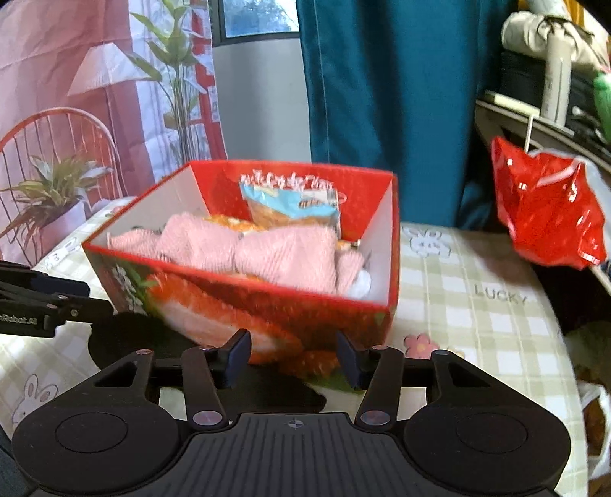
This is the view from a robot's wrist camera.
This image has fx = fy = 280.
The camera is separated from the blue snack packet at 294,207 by 12.9 inches.
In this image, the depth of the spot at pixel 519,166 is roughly 8.2 inches.
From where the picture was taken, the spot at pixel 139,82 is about 22.9 inches away.
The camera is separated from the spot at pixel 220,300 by 8.2 inches.
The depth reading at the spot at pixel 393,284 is 7.1 inches.
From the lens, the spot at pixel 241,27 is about 56.9 inches away.
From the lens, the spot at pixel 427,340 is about 11.2 inches away.
